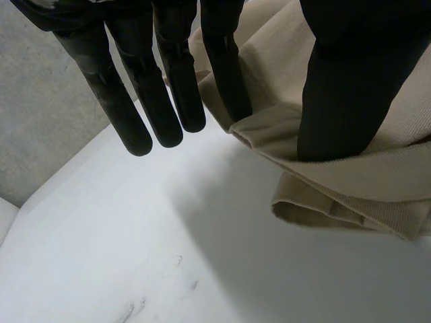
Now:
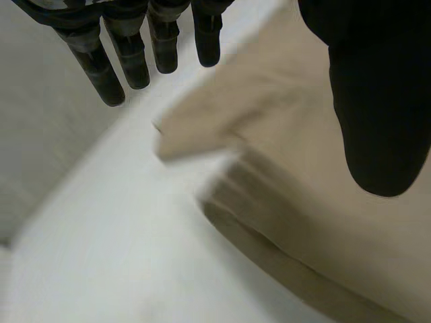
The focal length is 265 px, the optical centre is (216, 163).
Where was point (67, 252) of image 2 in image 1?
[63, 217]
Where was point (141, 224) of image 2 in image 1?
[150, 189]
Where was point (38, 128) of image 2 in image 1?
[67, 84]
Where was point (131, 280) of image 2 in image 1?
[119, 261]
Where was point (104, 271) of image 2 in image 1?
[92, 244]
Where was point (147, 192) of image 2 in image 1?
[167, 153]
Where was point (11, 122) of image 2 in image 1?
[39, 73]
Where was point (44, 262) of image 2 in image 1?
[40, 227]
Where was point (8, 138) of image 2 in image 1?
[34, 90]
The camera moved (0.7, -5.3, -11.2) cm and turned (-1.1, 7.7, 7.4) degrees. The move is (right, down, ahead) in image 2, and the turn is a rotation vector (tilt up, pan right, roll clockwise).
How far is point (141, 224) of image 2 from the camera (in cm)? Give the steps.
Same point in image 1: (150, 189)
Lens distortion: small
Corrected for the turn = (150, 189) rotated by (1.1, -7.7, -7.4) degrees = (115, 196)
Disparity in y = 196 − 224 = -28 px
Pixels from centre = 196 − 163 = 33 px
Depth = (focal length × move down − pixels from centre × move ahead) / disparity = (265 × (-5.3) − 33 × (-11.2)) / (-28) = (-1404.5 − (-369.6)) / (-28) = -1034.9 / (-28) = 37.0 cm
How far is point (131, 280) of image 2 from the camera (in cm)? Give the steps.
Same point in image 1: (119, 261)
Lens distortion: small
Corrected for the turn = (119, 261) rotated by (1.1, -7.7, -7.4) degrees = (92, 275)
Disparity in x = 92 − 131 = -39 px
Pixels from centre = 92 − 216 = -124 px
Depth = (focal length × move right − pixels from centre × move ahead) / disparity = (265 × 0.7 − (-124) × (-11.2)) / (-39) = (185.5 − 1388.8) / (-39) = -1203.3 / (-39) = 30.9 cm
